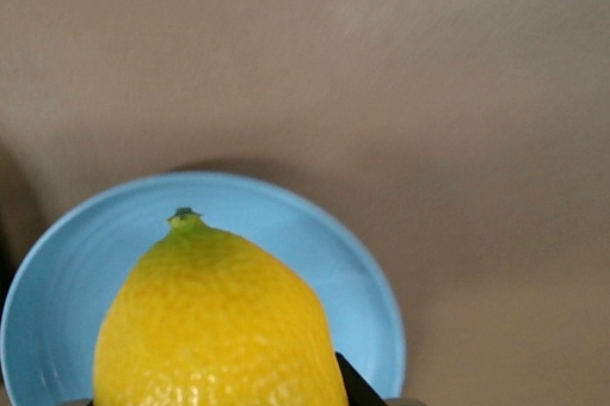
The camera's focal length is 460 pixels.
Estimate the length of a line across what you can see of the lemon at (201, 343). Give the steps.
Actual size ≈ 5.6 cm
Endpoints: (97, 343), (331, 343)
Size in the image = 331 − 97 = 234 px
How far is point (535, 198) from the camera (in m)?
0.234
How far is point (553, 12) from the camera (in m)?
0.212
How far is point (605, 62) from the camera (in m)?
0.218
